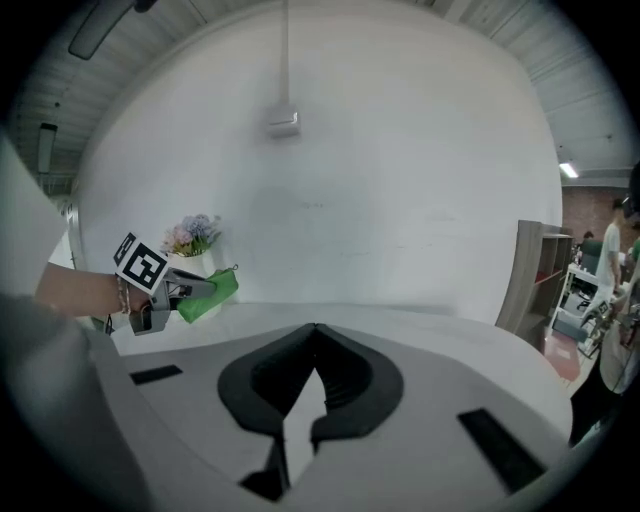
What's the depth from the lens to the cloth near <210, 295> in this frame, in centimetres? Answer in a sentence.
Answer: Looking through the camera, the cloth near <210, 295> is about 27.6 cm away.
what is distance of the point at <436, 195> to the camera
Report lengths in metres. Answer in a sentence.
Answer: The estimated depth of the point at <436, 195> from the camera is 0.391 m.
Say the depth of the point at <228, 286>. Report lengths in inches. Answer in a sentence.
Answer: The distance between the lens and the point at <228, 286> is 12.4 in.
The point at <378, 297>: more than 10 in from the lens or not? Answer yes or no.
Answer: Yes.
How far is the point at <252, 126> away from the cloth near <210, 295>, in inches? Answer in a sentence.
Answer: The real-world distance between the point at <252, 126> and the cloth near <210, 295> is approximately 19.9 in.
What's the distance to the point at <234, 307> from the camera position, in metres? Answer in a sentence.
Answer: The point at <234, 307> appears at a camera distance of 0.464 m.
